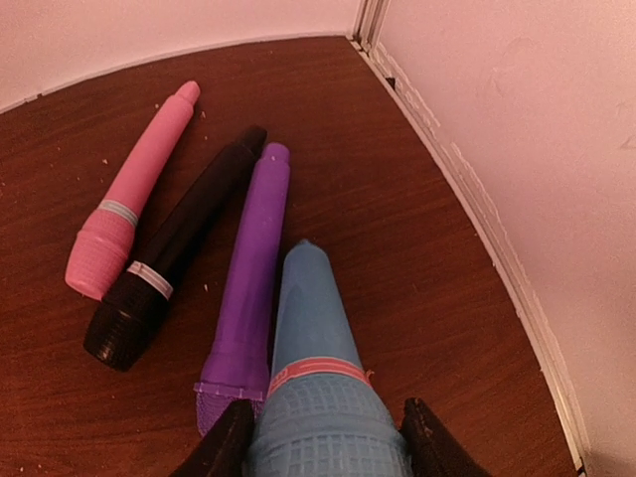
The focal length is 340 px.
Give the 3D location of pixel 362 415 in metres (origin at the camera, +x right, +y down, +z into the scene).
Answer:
(0.010, 0.044, 0.074)

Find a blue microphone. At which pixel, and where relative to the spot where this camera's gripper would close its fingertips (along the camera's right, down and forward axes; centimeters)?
(316,398), offset (-0.3, -1.2, -1.0)

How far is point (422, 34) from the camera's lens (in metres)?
0.376

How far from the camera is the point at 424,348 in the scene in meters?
0.248

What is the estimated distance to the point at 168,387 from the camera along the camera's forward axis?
0.206 meters

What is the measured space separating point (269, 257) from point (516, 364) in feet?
0.754

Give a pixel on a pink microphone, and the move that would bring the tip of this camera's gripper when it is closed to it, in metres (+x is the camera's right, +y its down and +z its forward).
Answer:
(134, 190), offset (-0.150, -0.091, 0.145)

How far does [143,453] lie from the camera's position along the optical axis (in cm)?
18.0

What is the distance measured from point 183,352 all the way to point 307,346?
0.145 m

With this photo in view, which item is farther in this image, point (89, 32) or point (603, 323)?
point (89, 32)

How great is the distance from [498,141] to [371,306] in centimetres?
23.1

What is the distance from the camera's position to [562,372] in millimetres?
271

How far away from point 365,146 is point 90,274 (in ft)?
0.896

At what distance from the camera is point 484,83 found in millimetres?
316

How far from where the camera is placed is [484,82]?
31.5cm

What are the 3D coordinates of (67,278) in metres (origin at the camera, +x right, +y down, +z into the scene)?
(-0.182, 0.030, 0.191)

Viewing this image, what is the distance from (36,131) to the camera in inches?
11.27

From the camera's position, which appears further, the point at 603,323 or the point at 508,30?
the point at 508,30

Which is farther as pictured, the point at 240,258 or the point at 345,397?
the point at 240,258
